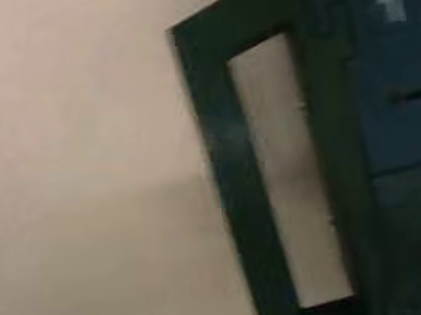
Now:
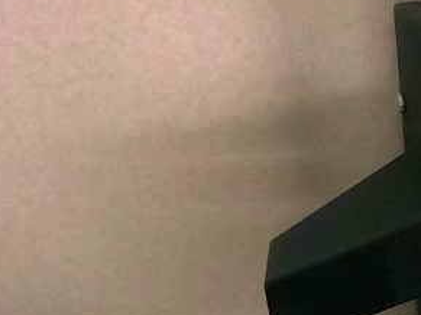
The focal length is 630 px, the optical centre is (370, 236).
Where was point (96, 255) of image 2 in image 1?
[84, 138]
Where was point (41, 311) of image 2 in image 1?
[45, 189]
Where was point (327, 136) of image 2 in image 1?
hidden
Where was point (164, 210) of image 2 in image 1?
[131, 98]
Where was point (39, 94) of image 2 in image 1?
[42, 19]
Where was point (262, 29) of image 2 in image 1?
out of view
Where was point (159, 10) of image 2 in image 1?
out of view
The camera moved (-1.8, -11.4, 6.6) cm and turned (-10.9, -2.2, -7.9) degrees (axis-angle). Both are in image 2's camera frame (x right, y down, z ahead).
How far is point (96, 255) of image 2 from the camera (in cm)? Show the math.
Match in image 1: (84, 138)
Lens distortion: small
Corrected for the turn = (84, 138) rotated by (10.9, 2.2, 7.9) degrees = (123, -26)
Shift in y = -26 - 255 = -281 px
Pixels from centre = -26 - 236 = -262 px
Depth = (focal length * move down - pixels from centre * move ahead) / shift = (630 * (-11.4) - (-262) * 6.6) / (-281) = (-7182 - (-1729.2)) / (-281) = -5452.8 / (-281) = 19.4 cm
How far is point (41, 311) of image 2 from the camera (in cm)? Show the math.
Match in image 1: (45, 189)
Lens distortion: small
Corrected for the turn = (45, 189) rotated by (10.9, 2.2, 7.9) degrees = (81, 23)
Shift in y = 23 - 311 = -288 px
Pixels from centre = 23 - 236 = -213 px
Depth = (focal length * move down - pixels from centre * move ahead) / shift = (630 * (-11.4) - (-213) * 6.6) / (-288) = (-7182 - (-1405.8)) / (-288) = -5776.2 / (-288) = 20.1 cm
